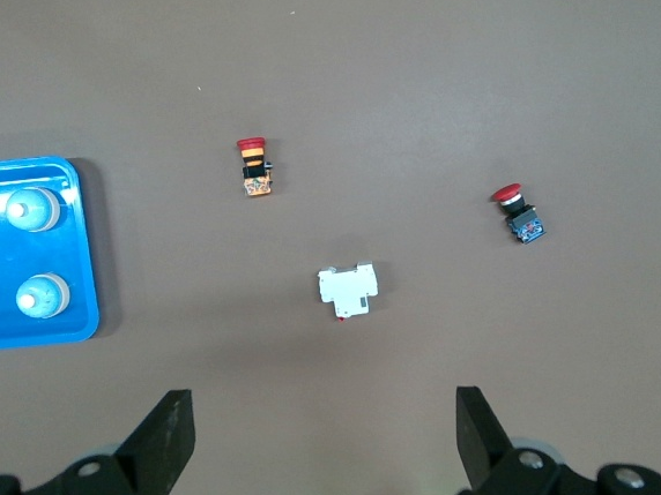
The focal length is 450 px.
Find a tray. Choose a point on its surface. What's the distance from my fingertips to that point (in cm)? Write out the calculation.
Where the fingertips would meet: at (324, 396), depth ≈ 16.4 cm
Tray: at (16, 255), depth ≈ 65.2 cm
Ahead = object depth - fingertip depth = 65.2 - 16.4 = 48.8 cm
Right of the fingertips ≈ -48.6 cm
Down from the fingertips ≈ -2.8 cm
Distance = √(ahead² + right² + down²) = √(48.8² + (-48.6)² + (-2.8)²) = 68.9 cm
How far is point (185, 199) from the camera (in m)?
0.64
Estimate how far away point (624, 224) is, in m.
0.62
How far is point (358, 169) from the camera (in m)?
0.63
